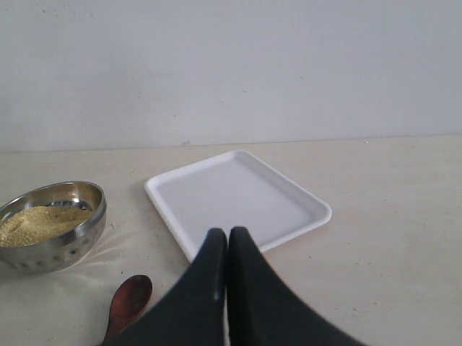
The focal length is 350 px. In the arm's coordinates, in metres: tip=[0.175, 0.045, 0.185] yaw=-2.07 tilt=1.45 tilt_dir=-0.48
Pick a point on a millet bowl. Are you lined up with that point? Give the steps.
Millet bowl: pixel (55, 254)
Going straight down, the gripper lands: below the image
Error right in the image ≈ -0.216 m
Error up in the image ≈ 0.216 m
Image right, in the arm's axes = (cos(yaw), sin(yaw)) = (cos(-2.07), sin(-2.07)) = (-0.479, -0.878)
Image up, in the arm's axes = (-sin(yaw), cos(yaw)) = (0.878, -0.479)
Move = error right × image right + error up × image up = -0.216 × (-0.479, -0.878) + 0.216 × (0.878, -0.479) = (0.293, 0.086) m
Target = tip + move = (0.175, 0.045) + (0.293, 0.086) = (0.468, 0.131) m
Distance to move = √(0.293² + 0.086²) = 0.305 m
Lined up (within 0.02 m)? 0.305 ≥ 0.02, so no
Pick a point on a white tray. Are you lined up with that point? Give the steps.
White tray: pixel (228, 190)
Going straight down, the gripper lands: below the image
Error right in the image ≈ -0.026 m
Error up in the image ≈ 0.374 m
Image right, in the arm's axes = (cos(yaw), sin(yaw)) = (cos(-2.07), sin(-2.07)) = (-0.479, -0.878)
Image up, in the arm's axes = (-sin(yaw), cos(yaw)) = (0.878, -0.479)
Move = error right × image right + error up × image up = -0.026 × (-0.479, -0.878) + 0.374 × (0.878, -0.479) = (0.341, -0.156) m
Target = tip + move = (0.175, 0.045) + (0.341, -0.156) = (0.516, -0.111) m
Distance to move = √(0.341² + (-0.156)²) = 0.375 m
Lined up (within 0.02 m)? 0.375 ≥ 0.02, so no
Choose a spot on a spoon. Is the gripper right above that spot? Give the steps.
Spoon: pixel (131, 299)
Going straight down, the gripper lands: below the image
Error right in the image ≈ -0.128 m
Error up in the image ≈ 0.173 m
Image right, in the arm's axes = (cos(yaw), sin(yaw)) = (cos(-2.07), sin(-2.07)) = (-0.479, -0.878)
Image up, in the arm's axes = (-sin(yaw), cos(yaw)) = (0.878, -0.479)
Move = error right × image right + error up × image up = -0.128 × (-0.479, -0.878) + 0.173 × (0.878, -0.479) = (0.213, 0.030) m
Target = tip + move = (0.175, 0.045) + (0.213, 0.030) = (0.388, 0.075) m
Distance to move = √(0.213² + 0.030²) = 0.215 m
Lined up (within 0.02 m)? 0.215 ≥ 0.02, so no
